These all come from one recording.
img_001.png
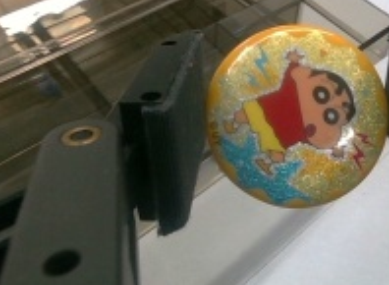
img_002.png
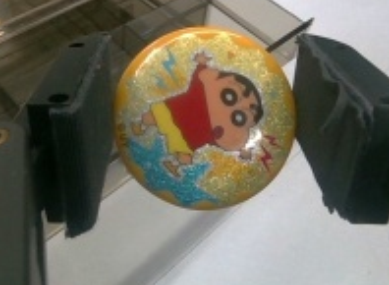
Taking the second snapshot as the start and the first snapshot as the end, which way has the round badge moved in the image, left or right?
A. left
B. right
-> B
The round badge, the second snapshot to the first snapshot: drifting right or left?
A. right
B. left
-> A
